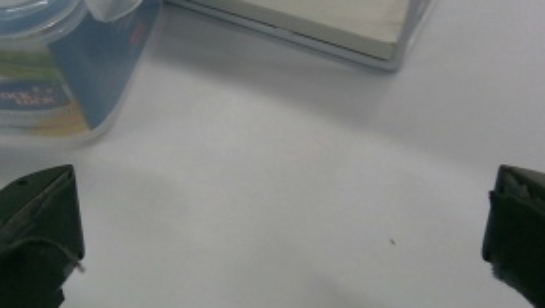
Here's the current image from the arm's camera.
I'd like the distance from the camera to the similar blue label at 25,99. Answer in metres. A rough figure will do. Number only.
0.15

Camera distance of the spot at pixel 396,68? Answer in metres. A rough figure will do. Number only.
0.20

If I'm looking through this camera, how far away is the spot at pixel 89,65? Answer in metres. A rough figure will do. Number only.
0.15

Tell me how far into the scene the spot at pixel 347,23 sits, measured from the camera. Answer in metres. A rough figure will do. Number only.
0.20

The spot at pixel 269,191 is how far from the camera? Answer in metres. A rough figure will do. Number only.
0.16

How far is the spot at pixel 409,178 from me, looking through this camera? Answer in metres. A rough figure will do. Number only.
0.17

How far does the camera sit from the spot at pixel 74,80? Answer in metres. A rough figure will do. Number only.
0.15

